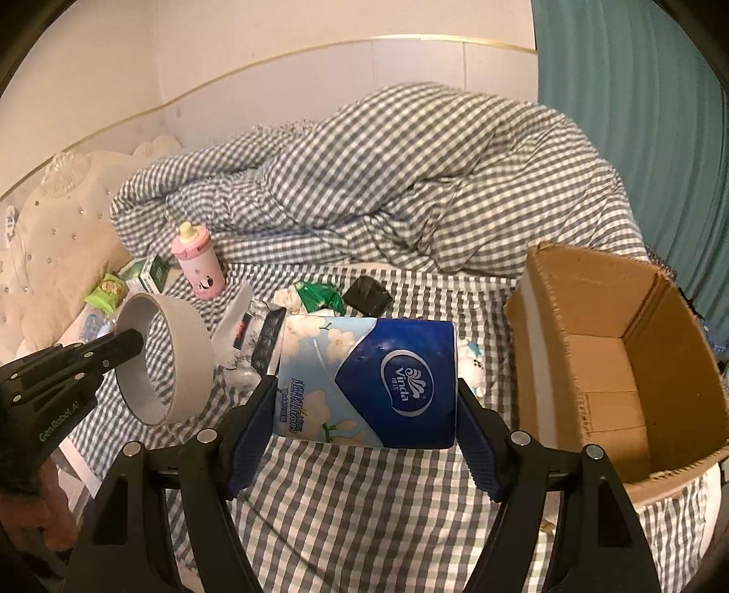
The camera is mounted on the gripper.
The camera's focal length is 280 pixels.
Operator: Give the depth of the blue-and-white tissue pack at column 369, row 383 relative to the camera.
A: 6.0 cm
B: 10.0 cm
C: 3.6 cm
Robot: B
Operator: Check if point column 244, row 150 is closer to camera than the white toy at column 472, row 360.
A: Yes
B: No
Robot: B
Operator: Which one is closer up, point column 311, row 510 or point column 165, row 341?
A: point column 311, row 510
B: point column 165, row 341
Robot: A
